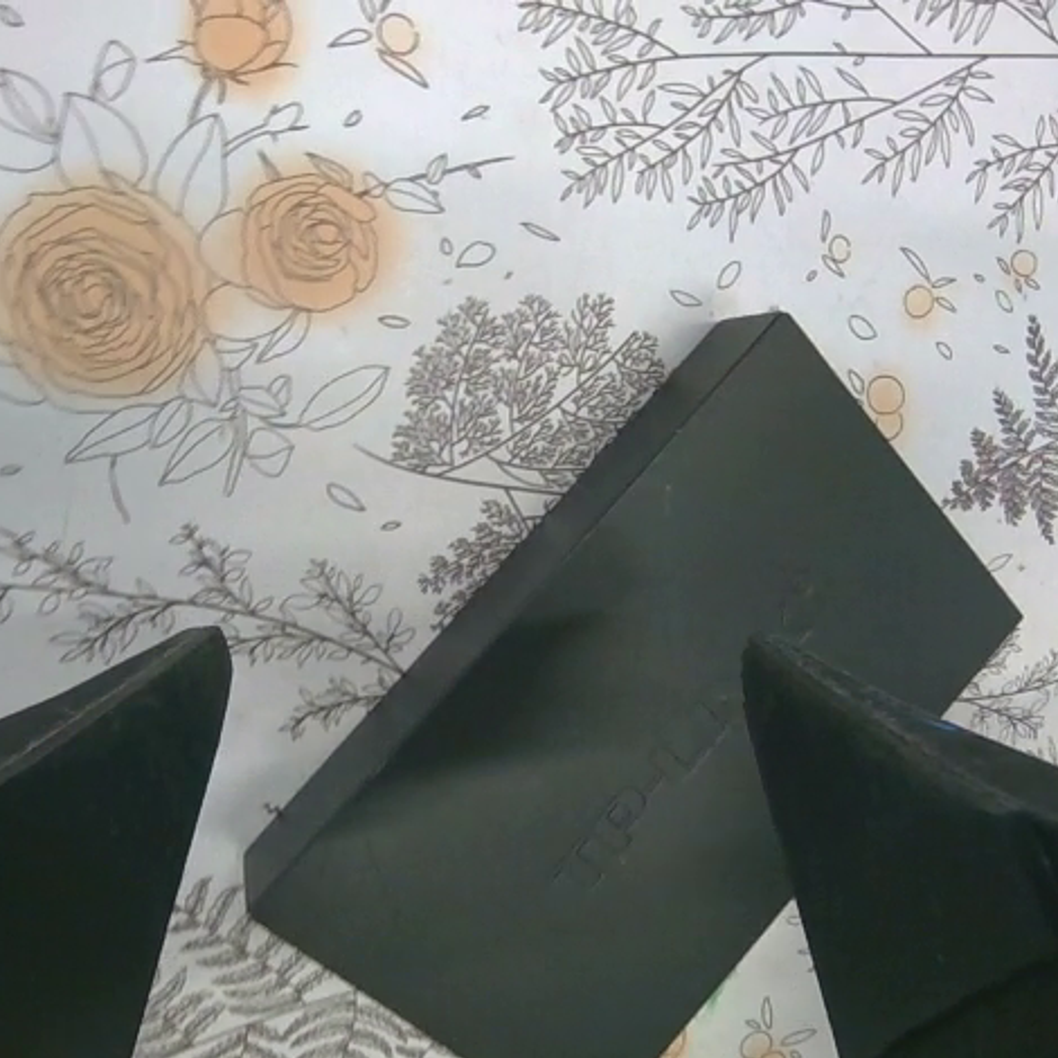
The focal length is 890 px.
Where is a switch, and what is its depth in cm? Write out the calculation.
Location: (644, 746)
Opposite edges: (398, 1013), (897, 454)
Apparent size = √((897 − 398)² + (1013 − 454)²) = 749 px
Physical size ≈ 15.7 cm
Distance from the camera = focal length × physical size / apparent size = 890 × 15.7 / 749 = 18.7 cm
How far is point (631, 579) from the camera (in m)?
0.18
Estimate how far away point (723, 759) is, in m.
0.19
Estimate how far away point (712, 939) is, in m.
0.20
